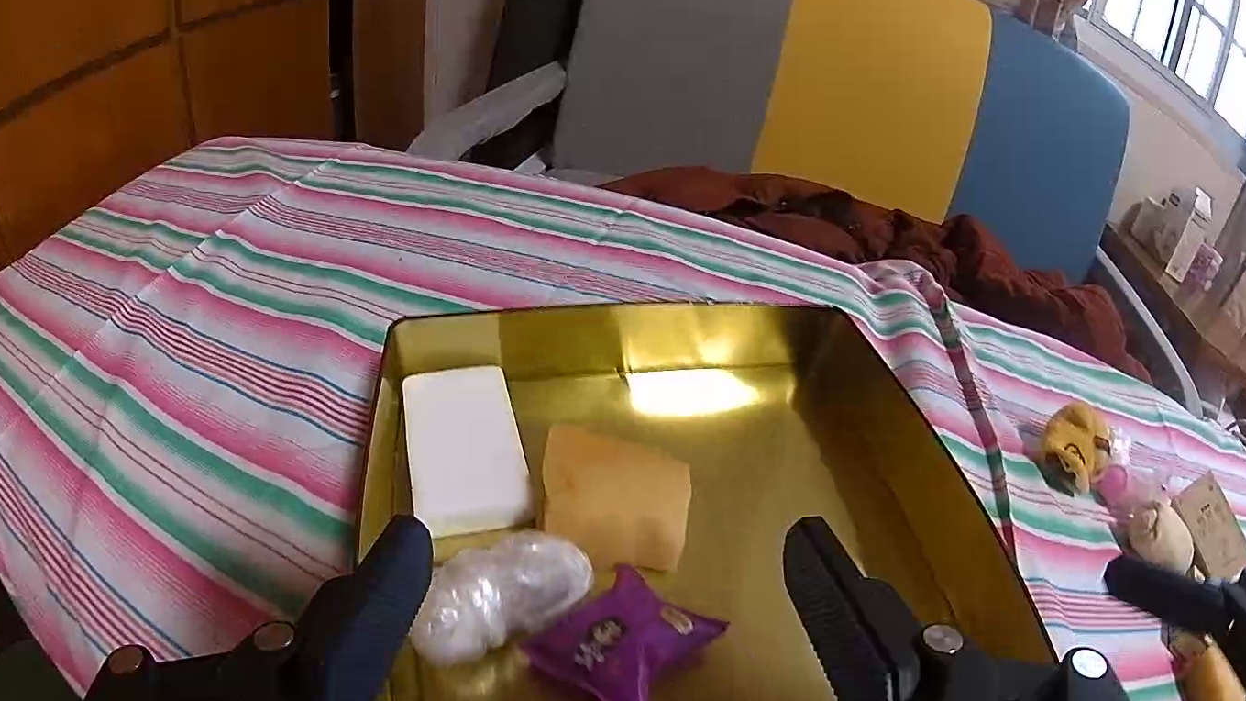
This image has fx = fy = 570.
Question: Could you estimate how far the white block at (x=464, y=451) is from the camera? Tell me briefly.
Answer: Maybe 26.6 cm.

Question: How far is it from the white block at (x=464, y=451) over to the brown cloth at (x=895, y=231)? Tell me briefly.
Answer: It's about 84.4 cm.

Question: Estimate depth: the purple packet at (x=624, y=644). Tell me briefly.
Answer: 18.7 cm from the camera.

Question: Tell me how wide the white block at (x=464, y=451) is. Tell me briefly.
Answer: Around 5.7 cm, I'd say.

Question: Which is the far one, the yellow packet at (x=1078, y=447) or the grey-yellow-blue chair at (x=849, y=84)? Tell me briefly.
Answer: The grey-yellow-blue chair lies farther out.

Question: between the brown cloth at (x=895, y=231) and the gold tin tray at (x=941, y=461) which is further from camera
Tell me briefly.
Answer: The brown cloth is the farther one.

